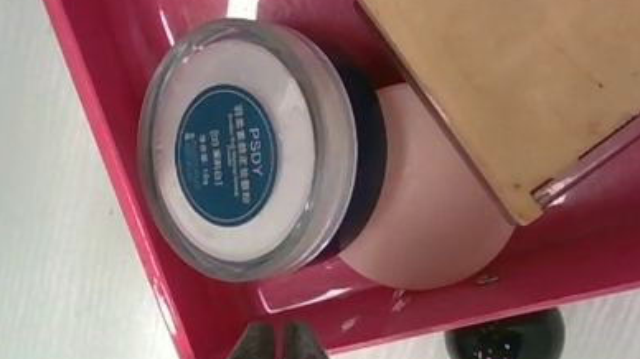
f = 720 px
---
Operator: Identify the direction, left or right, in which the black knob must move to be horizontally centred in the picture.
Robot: left
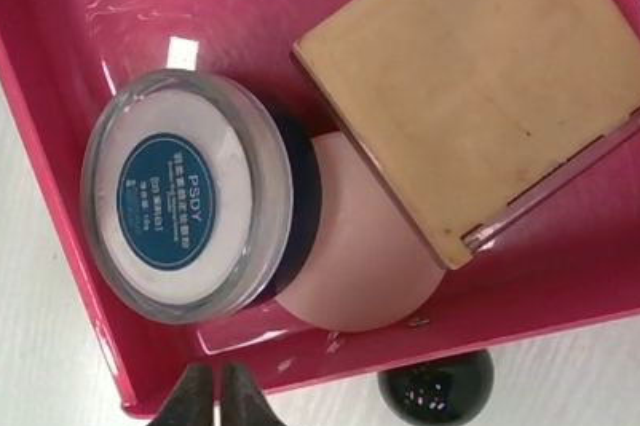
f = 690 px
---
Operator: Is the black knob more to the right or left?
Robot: right
